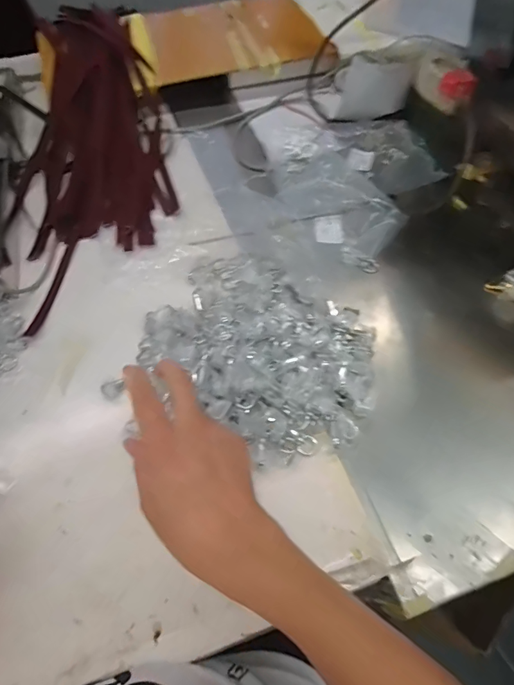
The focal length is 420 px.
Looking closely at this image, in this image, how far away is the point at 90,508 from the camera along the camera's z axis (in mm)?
451

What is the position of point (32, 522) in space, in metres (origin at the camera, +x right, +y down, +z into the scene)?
(-0.241, 0.195, 0.443)

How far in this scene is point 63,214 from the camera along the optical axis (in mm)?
695

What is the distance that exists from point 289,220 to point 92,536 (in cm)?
50.7

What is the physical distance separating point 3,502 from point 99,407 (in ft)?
0.461

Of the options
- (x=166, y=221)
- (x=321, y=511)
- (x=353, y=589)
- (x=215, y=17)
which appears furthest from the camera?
(x=215, y=17)

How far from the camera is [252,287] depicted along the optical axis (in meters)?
0.568

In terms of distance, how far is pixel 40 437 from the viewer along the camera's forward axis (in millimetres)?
494

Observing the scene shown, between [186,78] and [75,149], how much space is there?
26.1cm

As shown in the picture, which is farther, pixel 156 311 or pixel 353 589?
pixel 156 311

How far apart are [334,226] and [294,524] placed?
1.481ft

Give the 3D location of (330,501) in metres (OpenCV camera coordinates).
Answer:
(0.081, 0.174, 0.449)

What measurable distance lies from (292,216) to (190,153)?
0.249m

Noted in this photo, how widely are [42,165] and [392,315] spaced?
68.2cm

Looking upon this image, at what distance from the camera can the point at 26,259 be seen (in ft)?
2.120

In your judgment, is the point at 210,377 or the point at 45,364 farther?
the point at 45,364

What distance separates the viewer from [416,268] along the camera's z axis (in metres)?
0.768

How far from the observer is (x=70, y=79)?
800 mm

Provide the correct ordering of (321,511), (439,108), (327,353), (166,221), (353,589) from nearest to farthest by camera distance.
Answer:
(353,589) < (321,511) < (327,353) < (166,221) < (439,108)

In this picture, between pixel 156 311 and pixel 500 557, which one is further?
pixel 156 311

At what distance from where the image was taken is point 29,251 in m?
0.654

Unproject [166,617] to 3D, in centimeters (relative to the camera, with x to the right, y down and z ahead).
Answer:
(-8.6, 26.3, 39.0)

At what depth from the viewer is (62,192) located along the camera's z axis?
719mm
